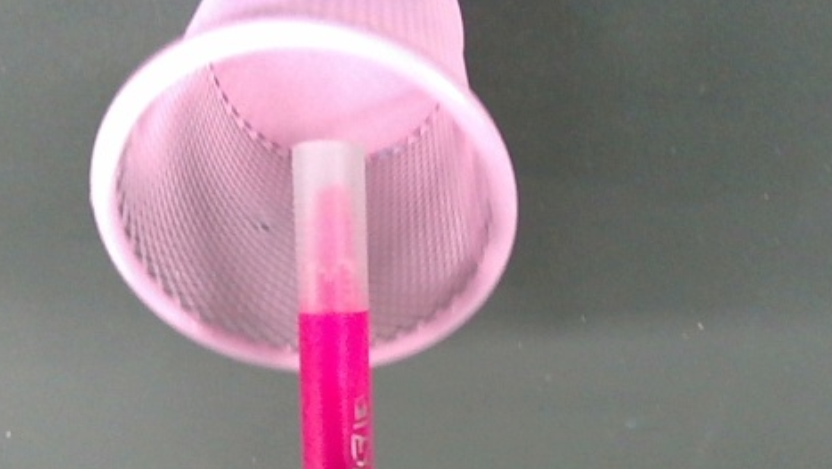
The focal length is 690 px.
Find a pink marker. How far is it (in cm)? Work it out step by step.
Position in the image: (335, 418)
Edge pixels: (301, 441), (372, 439)
Span in the image = sqrt((372 - 301)^2 + (441 - 439)^2) = 71 px
True span: about 1.5 cm
Depth = focal length * true span / span in the image = 690 * 1.5 / 71 = 14.6 cm
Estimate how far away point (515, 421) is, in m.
0.352
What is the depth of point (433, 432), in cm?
35.8
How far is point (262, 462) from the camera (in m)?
0.377
